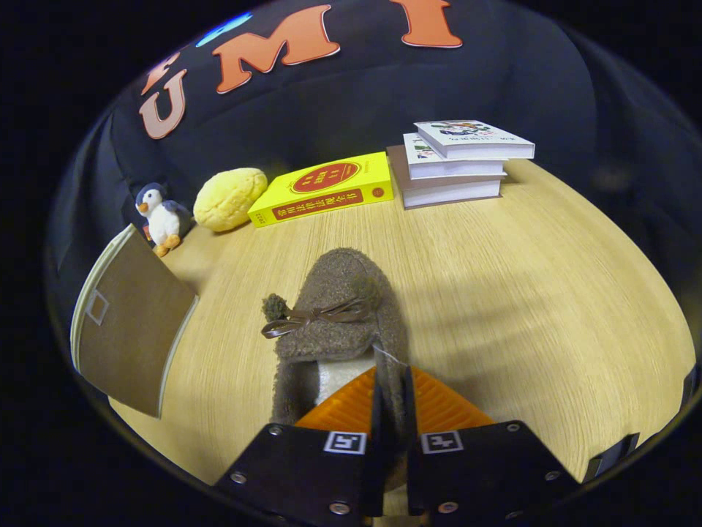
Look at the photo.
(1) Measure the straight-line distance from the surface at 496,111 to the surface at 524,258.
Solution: ~57.1 cm
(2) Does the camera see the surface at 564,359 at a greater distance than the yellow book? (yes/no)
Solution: No.
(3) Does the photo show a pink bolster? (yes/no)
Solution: No.
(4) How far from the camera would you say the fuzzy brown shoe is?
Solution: It's 14.9 cm away.
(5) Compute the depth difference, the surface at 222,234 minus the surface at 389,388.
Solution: That's about 36.5 cm.
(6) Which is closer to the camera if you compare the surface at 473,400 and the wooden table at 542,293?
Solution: Pretty sure it's the surface at 473,400.
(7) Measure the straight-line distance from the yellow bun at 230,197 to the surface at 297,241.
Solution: Looks like 19.6 cm.
